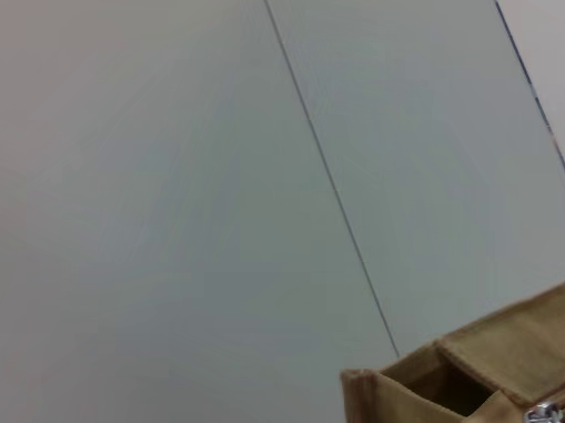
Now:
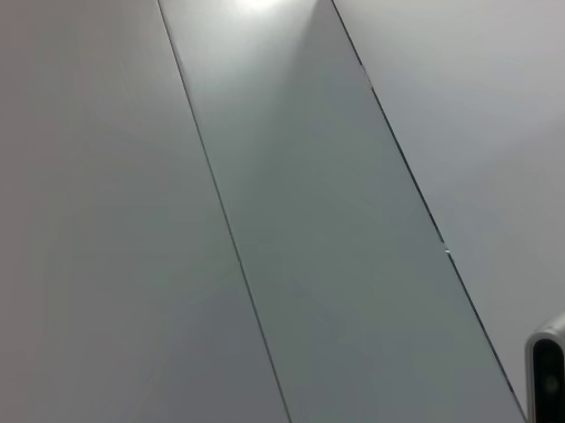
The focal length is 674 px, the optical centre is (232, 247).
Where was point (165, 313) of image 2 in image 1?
[190, 42]
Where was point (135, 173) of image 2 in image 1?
out of view
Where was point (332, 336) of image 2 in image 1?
[359, 61]
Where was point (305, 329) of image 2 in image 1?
[332, 54]
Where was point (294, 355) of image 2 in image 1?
[321, 81]
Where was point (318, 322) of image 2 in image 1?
[344, 47]
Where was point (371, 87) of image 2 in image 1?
out of view
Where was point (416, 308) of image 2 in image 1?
[447, 29]
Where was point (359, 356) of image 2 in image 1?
[386, 80]
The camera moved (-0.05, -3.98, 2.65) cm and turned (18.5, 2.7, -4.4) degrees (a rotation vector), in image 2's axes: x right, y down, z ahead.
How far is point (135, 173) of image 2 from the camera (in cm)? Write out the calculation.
Same point in image 1: out of view, so can't triangulate
Depth by eye ~ 58.7 cm
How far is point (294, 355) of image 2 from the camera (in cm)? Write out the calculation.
Same point in image 1: (321, 81)
Lens distortion: small
With the camera's turn undone = (321, 81) rotated by (-18.5, -2.7, 4.4) degrees = (291, 308)
Disparity in y = 308 - 355 = -47 px
Pixels from centre = 308 - 247 = 61 px
Depth = (focal length * move down - pixels from centre * move ahead) / disparity = (674 * (-3.98) - 61 * 2.65) / (-47) = (-2682.52 - 161.65) / (-47) = -2844.17 / (-47) = 60.5 cm
